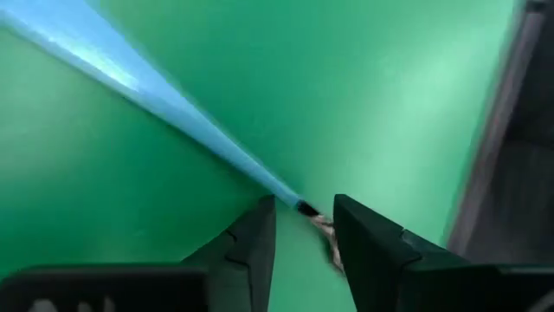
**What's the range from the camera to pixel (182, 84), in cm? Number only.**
9.5

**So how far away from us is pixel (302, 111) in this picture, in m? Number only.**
0.122

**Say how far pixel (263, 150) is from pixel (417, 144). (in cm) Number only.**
9.9

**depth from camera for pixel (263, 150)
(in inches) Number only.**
4.5

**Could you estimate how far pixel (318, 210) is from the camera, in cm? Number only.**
12.9

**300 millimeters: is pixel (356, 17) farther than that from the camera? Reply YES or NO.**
NO

